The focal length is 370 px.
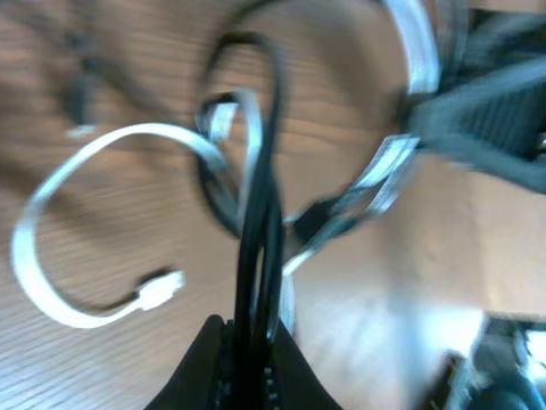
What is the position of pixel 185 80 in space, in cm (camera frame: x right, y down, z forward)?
(-6.0, -8.5, 24.7)

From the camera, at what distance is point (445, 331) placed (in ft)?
2.139

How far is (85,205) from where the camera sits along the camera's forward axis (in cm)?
18.6

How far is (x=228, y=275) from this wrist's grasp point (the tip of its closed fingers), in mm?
171

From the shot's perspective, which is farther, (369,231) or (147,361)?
(369,231)

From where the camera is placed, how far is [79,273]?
18.1 centimetres

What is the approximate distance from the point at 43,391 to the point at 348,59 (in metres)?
0.431

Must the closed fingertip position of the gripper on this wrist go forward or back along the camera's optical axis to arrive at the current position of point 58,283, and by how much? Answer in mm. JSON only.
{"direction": "forward", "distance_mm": 78}

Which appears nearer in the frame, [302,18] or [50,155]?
[50,155]

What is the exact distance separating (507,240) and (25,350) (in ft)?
3.224

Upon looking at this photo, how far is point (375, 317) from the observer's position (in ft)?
1.468

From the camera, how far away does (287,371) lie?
0.065 meters

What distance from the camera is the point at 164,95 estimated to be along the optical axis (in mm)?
232

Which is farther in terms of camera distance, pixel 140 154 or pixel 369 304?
pixel 369 304

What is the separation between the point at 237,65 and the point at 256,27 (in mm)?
49

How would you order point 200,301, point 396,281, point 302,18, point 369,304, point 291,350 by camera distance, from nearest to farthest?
point 291,350 < point 200,301 < point 302,18 < point 369,304 < point 396,281

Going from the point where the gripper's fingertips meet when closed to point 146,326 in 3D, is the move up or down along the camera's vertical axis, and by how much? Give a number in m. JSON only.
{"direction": "down", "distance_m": 0.036}

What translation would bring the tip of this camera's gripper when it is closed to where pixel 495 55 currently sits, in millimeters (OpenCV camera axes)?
(87, -87, 43)

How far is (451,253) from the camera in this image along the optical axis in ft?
2.383

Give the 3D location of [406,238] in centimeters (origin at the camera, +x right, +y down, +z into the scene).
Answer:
(19.0, 4.8, 54.6)

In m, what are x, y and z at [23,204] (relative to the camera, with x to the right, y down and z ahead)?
(-0.117, 0.000, 0.163)

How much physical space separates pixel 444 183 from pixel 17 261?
72.0 cm

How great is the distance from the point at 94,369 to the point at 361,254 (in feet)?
1.026

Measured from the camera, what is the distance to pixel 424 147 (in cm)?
13.9

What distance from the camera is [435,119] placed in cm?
13.4

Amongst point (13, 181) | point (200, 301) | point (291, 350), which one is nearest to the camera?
point (291, 350)

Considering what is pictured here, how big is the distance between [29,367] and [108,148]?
115 millimetres
